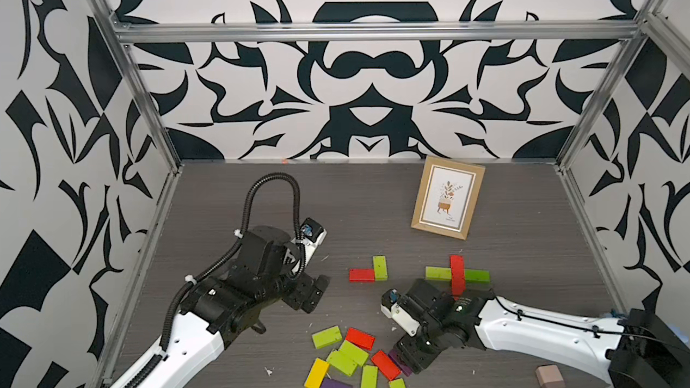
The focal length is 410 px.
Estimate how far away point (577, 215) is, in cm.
115.8
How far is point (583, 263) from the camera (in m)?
1.036
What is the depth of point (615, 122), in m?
1.046
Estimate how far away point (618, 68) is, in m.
1.006
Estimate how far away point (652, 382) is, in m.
0.439
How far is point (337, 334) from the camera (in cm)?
89.2
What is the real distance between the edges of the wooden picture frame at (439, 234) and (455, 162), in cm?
18.8
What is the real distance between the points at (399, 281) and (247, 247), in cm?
50.2
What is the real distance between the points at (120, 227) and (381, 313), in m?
0.667
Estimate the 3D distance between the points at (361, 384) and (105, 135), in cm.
78.9
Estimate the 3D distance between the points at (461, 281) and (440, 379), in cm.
23.2
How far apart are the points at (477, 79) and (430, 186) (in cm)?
31.0
